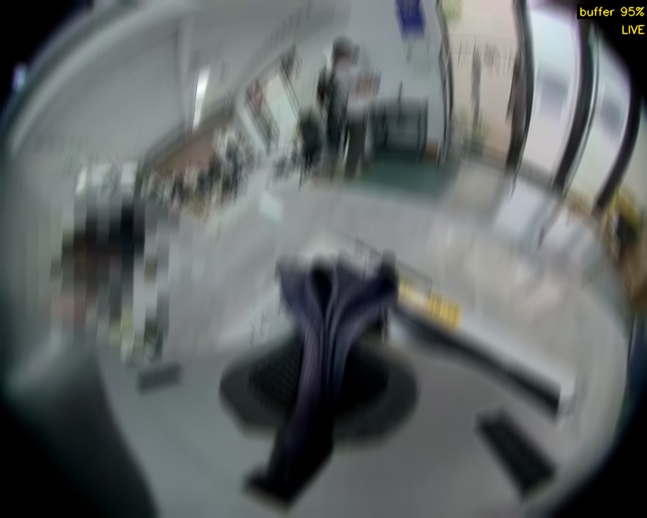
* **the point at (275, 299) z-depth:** 0.15 m.
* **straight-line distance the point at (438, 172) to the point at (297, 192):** 1.92 m.
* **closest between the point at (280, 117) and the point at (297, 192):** The point at (297, 192).
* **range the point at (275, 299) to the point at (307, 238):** 0.19 m.
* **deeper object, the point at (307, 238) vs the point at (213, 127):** The point at (213, 127).
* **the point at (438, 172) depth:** 1.45 m.
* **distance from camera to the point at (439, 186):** 1.32 m.
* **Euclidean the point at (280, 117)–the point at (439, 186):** 3.92 m.
